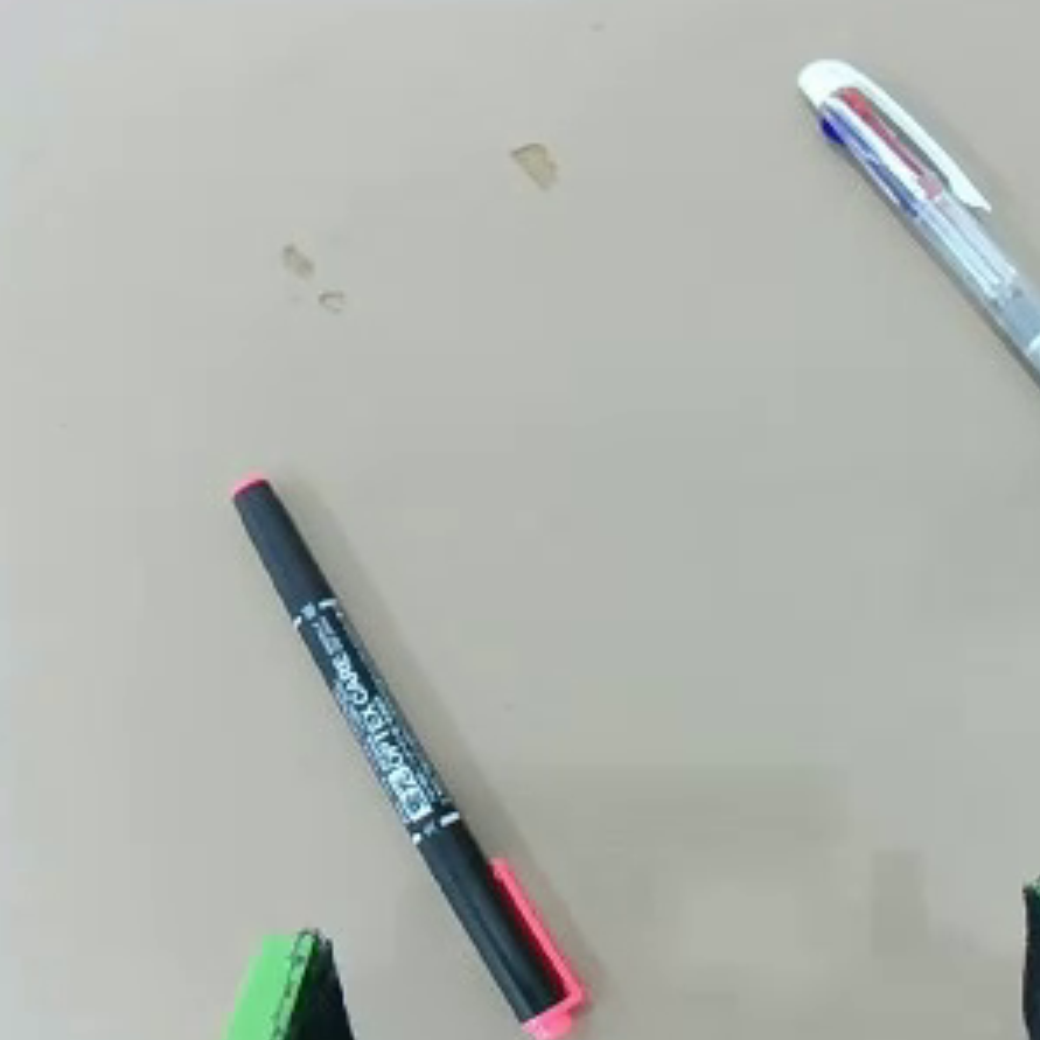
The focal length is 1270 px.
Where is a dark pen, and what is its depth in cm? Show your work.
Location: (397, 765)
Endpoints: (234, 494), (566, 1030)
Apparent span = √((566 - 234)² + (1030 - 494)²) = 630 px
Actual span ≈ 13.1 cm
Depth = focal length · actual span / apparent span = 1270 · 13.1 / 630 = 26.4 cm
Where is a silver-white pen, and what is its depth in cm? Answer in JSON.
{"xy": [1027, 327], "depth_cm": 23.8}
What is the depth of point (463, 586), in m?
0.260
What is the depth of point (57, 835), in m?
0.271
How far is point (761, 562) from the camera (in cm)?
24.9
